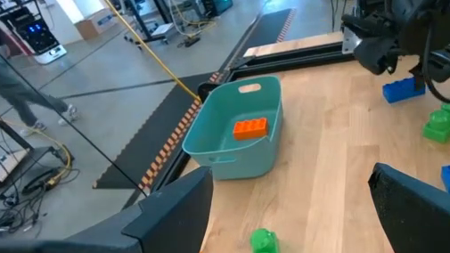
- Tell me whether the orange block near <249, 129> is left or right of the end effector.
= left
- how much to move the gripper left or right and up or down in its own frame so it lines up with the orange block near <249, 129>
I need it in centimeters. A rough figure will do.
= left: 4 / down: 13
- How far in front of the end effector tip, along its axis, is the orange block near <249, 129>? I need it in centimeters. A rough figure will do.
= 42
